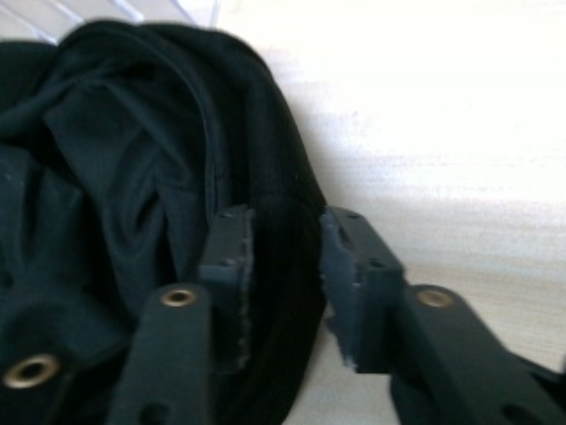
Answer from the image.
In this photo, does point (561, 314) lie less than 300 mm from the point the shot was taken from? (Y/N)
Y
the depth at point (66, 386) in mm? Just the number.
53
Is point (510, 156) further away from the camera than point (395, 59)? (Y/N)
N
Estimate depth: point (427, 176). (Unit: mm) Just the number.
155
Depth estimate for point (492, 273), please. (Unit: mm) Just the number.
139
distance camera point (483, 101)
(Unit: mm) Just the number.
154
